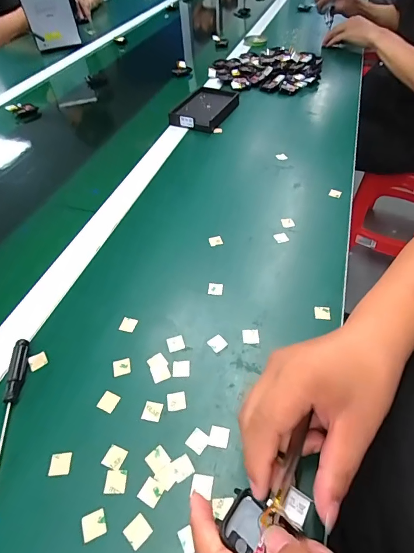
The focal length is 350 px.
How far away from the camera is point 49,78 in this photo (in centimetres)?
104.0

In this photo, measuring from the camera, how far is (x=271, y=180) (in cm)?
53.6

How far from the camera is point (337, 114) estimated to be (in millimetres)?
694

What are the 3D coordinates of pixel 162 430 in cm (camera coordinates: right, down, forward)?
(-3.7, 12.8, 30.3)

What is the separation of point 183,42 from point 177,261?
162.8 cm

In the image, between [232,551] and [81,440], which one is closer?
[232,551]

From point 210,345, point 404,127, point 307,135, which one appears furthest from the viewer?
point 404,127

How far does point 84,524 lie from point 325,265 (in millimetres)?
330

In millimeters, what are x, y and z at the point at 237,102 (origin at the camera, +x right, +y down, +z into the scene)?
(64, -358, 713)

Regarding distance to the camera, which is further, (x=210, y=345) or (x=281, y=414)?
(x=210, y=345)

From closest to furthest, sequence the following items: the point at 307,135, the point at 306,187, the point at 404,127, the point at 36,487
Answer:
the point at 36,487
the point at 306,187
the point at 307,135
the point at 404,127

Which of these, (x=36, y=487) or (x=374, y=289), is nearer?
(x=36, y=487)

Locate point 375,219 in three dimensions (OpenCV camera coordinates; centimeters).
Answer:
(71.2, -24.0, 145.8)

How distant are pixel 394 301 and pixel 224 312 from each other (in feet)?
0.539

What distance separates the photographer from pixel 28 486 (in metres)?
0.283

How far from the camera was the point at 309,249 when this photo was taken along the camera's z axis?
0.434 meters

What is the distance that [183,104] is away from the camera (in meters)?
0.698

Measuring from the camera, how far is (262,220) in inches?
18.66

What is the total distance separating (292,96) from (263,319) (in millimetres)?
570

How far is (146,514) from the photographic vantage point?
0.872 feet

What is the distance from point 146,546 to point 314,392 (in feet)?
0.522

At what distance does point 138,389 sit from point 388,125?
41.40 inches

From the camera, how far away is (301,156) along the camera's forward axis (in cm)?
57.2
